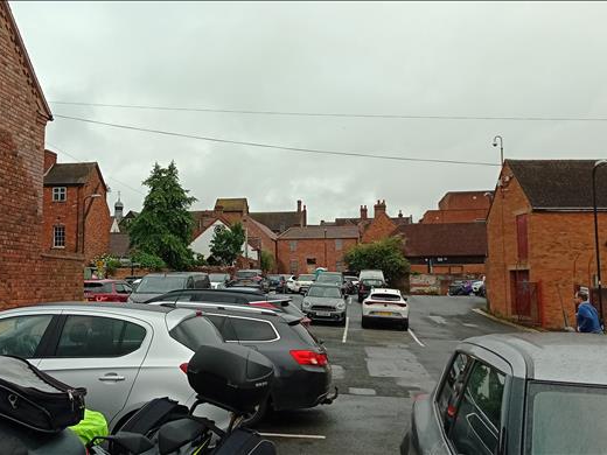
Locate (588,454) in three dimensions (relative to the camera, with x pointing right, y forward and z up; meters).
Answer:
(1.23, 2.48, -0.98)

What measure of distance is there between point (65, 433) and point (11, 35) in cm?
1011

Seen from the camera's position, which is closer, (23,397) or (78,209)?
(23,397)

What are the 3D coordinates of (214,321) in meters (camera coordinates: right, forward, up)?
(-1.13, 6.98, -1.19)

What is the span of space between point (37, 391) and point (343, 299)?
21291 millimetres

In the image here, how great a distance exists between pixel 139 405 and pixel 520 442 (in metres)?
3.28

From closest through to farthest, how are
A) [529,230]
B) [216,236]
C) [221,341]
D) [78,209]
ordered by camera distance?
[221,341]
[529,230]
[78,209]
[216,236]

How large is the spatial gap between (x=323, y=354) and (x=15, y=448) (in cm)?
528

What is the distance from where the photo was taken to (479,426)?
2994 mm

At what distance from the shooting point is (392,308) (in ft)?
72.1

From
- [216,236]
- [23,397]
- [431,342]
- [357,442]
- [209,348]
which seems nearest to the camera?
[23,397]

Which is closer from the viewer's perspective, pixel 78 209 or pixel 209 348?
pixel 209 348

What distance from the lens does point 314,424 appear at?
7.48m

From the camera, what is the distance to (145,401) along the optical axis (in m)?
4.72

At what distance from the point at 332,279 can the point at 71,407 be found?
35657 millimetres

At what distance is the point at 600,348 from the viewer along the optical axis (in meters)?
3.16

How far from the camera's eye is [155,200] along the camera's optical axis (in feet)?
136

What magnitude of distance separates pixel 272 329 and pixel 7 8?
8.24 meters

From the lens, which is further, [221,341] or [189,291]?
[189,291]

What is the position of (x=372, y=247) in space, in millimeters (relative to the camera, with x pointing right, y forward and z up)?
(6517, 53283, -1945)

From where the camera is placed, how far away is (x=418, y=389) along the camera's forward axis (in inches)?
412

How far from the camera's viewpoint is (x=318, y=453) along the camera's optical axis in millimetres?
6216

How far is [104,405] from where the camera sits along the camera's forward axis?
4738 mm
